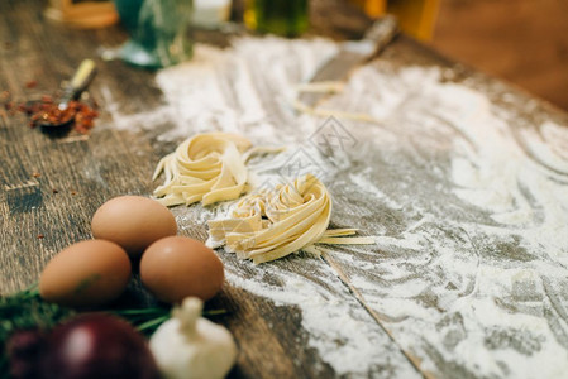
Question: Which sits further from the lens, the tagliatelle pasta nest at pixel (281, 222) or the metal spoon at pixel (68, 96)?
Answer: As for the metal spoon at pixel (68, 96) and the tagliatelle pasta nest at pixel (281, 222), the farther away is the metal spoon.

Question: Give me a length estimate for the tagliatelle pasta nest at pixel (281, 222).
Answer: The longest side of the tagliatelle pasta nest at pixel (281, 222) is approximately 109 millimetres.

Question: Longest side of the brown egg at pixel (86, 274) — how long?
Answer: The longest measurement of the brown egg at pixel (86, 274) is around 54 millimetres.

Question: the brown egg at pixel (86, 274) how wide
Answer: A gripper closing on the brown egg at pixel (86, 274) needs an opening of about 37 millimetres.

